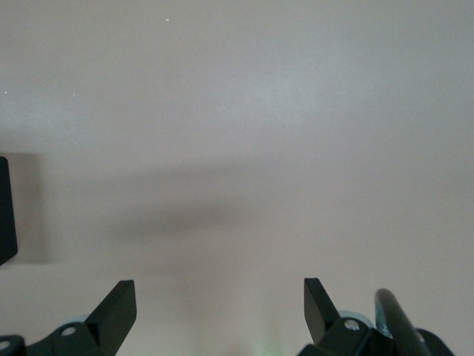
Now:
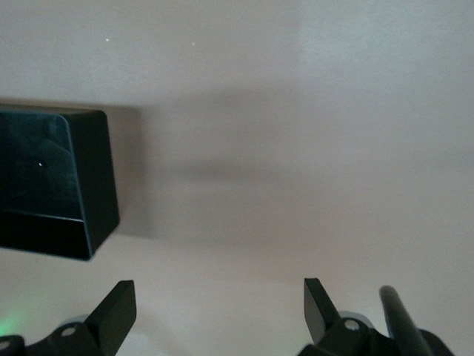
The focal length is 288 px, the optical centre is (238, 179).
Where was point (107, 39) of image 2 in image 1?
[5, 92]
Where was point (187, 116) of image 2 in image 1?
[71, 144]
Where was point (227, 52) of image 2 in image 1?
[98, 98]
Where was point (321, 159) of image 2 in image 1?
[173, 170]
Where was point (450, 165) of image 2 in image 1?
[258, 168]
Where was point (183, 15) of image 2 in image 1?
[64, 73]
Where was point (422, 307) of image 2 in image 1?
[267, 281]
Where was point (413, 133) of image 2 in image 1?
[230, 147]
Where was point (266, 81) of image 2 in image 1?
[127, 116]
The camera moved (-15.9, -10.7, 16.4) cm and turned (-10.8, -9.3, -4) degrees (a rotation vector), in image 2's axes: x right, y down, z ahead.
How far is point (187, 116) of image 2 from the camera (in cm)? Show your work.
In image 1: (71, 144)
Lens distortion: small
With the camera's turn undone = (71, 144) rotated by (10.8, 9.3, 4) degrees = (127, 82)
Parallax in x = 127 - 187 = -60 px
Pixels from centre = 127 - 238 = -111 px
Depth = (focal length × move right - pixels from centre × move ahead) / parallax = (288 × (-15.9) - (-111) × 16.4) / (-60) = (-4579.2 - (-1820.4)) / (-60) = -2758.8 / (-60) = 46.0 cm
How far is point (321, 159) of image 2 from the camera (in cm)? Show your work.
In image 1: (173, 170)
Lens distortion: small
With the camera's turn undone = (173, 170) rotated by (10.8, 9.3, 4) degrees = (223, 113)
Parallax in x = 223 - 321 = -98 px
Pixels from centre = 223 - 238 = -15 px
Depth = (focal length × move right - pixels from centre × move ahead) / parallax = (288 × (-15.9) - (-15) × 16.4) / (-98) = (-4579.2 - (-246)) / (-98) = -4333.2 / (-98) = 44.2 cm
